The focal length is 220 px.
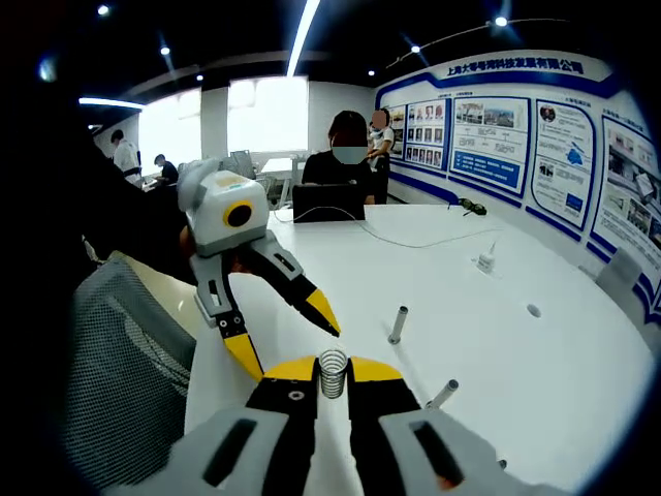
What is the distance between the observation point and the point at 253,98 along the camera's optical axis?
11.207 feet

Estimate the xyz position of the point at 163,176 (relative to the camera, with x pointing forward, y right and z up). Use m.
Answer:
(2.765, -2.983, 1.393)

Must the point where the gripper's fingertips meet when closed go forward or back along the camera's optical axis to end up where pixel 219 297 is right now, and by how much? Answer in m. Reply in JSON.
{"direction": "forward", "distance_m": 0.035}

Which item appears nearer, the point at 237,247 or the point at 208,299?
the point at 208,299

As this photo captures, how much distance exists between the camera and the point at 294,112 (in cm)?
378.7

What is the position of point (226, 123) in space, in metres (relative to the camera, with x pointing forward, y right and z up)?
(3.513, -2.224, 2.741)

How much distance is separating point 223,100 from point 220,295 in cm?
499.8

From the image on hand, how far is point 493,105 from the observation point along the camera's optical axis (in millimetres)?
1446

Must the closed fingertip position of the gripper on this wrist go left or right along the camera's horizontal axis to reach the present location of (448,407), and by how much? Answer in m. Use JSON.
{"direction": "right", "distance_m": 0.125}

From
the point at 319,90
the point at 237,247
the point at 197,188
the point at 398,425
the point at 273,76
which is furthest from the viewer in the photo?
the point at 319,90

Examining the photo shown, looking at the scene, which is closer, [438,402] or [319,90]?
[438,402]

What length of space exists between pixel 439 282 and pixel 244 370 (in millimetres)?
368

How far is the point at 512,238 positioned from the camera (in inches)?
24.98

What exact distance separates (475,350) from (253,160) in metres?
4.771

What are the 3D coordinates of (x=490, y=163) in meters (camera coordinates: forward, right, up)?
(1.784, 1.714, 1.009)

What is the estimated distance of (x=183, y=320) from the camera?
1202 millimetres

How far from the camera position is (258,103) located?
11.492 ft

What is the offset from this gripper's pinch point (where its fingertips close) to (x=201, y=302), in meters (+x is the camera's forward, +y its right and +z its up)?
(0.027, -0.112, 0.024)

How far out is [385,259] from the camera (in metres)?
0.467

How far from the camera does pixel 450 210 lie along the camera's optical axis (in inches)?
34.38

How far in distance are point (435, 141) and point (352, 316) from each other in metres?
3.191

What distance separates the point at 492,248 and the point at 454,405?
37.9 cm

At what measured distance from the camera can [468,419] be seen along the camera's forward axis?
0.509 ft

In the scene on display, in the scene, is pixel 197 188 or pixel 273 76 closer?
pixel 197 188

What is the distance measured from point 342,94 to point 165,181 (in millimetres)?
3962

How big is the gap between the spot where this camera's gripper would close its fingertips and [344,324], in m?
0.178

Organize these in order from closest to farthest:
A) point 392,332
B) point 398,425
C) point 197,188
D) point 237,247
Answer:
point 398,425 → point 197,188 → point 237,247 → point 392,332
